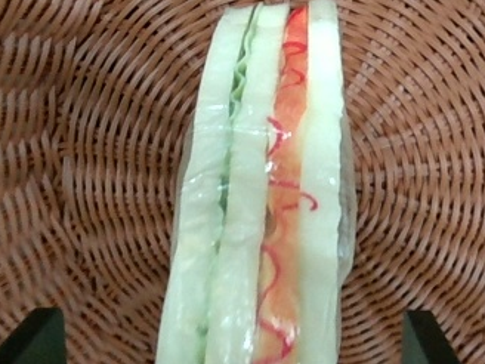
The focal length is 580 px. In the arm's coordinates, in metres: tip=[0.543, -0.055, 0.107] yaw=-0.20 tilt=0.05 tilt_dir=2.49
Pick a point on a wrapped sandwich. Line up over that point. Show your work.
Wrapped sandwich: pixel (258, 240)
Where the gripper would land: (238, 318)
Offset right in the image ≈ 0.006 m
Offset up in the image ≈ 0.022 m
Image right, in the arm's axes = (cos(yaw), sin(yaw)) = (cos(-0.20), sin(-0.20)) = (0.980, -0.199)
Image up, in the arm's axes = (-sin(yaw), cos(yaw)) = (0.199, 0.980)
Move = offset right × image right + offset up × image up = 0.006 × (0.980, -0.199) + 0.022 × (0.199, 0.980) = (0.010, 0.020) m
Goal = tip + move = (0.543, -0.055) + (0.010, 0.020) = (0.553, -0.035) m
Distance to move = √(0.010² + 0.020²) = 0.022 m
Lined up before moving (within 0.02 m)? 0.022 ≥ 0.02, so no
